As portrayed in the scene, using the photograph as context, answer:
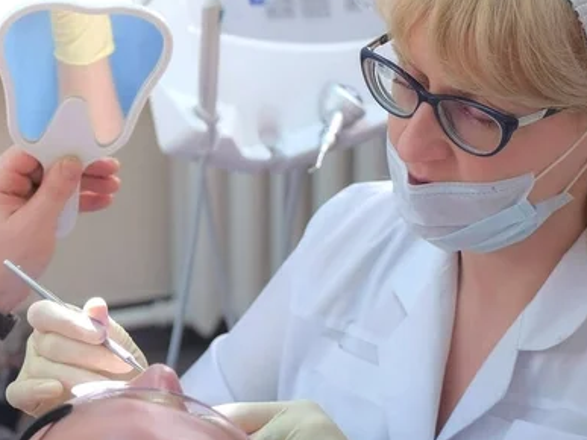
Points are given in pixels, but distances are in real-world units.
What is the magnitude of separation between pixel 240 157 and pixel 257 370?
1.23 ft

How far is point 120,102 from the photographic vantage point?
1352 millimetres

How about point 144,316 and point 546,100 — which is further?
point 144,316

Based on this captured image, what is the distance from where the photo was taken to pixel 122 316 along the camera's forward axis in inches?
105

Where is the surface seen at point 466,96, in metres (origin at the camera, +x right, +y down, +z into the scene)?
(0.18, -0.13, 1.22)

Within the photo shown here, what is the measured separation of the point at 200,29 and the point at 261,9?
0.17m

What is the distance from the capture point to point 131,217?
2620 mm

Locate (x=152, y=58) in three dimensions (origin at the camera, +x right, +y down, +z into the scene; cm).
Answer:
(-16, -18, 133)

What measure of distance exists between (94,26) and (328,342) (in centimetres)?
48

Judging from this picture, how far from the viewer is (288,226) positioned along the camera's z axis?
6.91 feet

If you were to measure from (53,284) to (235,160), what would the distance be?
994 mm

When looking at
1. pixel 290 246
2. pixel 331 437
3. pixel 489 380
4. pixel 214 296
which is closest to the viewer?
pixel 331 437

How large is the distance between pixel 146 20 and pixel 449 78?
33 cm

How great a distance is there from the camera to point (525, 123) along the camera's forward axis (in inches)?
48.1

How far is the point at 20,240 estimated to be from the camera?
52.7 inches

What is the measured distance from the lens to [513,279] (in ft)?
4.47

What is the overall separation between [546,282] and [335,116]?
54 cm

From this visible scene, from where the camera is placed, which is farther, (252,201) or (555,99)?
(252,201)

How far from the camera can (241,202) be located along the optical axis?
2.50 metres

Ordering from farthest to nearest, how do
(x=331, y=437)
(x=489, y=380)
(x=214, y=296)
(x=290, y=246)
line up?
(x=214, y=296) → (x=290, y=246) → (x=489, y=380) → (x=331, y=437)

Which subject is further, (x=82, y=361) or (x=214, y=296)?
(x=214, y=296)

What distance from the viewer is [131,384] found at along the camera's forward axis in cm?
93

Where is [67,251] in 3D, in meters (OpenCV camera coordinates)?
(-0.50, 0.07, 2.60)
